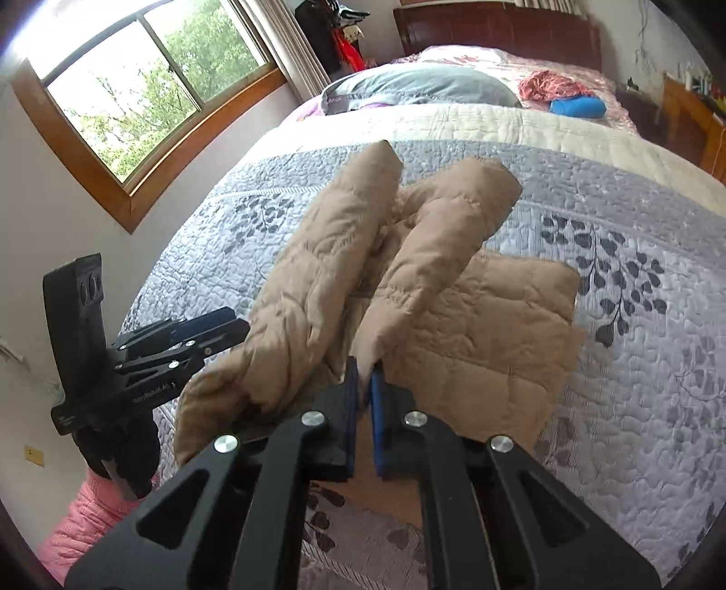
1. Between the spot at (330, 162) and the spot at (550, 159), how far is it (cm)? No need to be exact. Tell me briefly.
Around 44 centimetres.
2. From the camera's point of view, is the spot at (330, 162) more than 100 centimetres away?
nope
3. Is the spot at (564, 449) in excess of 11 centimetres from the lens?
yep
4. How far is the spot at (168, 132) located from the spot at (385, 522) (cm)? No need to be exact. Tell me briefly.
Around 183 centimetres, point to point.
